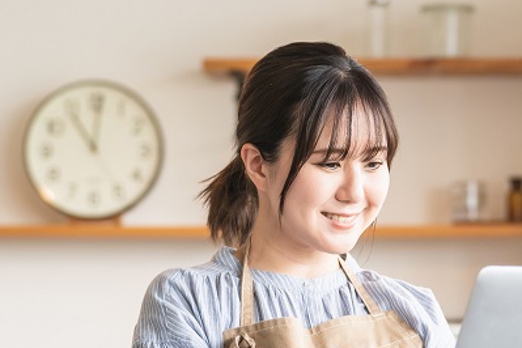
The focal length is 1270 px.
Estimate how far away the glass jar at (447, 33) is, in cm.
365.6
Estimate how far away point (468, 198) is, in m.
3.711
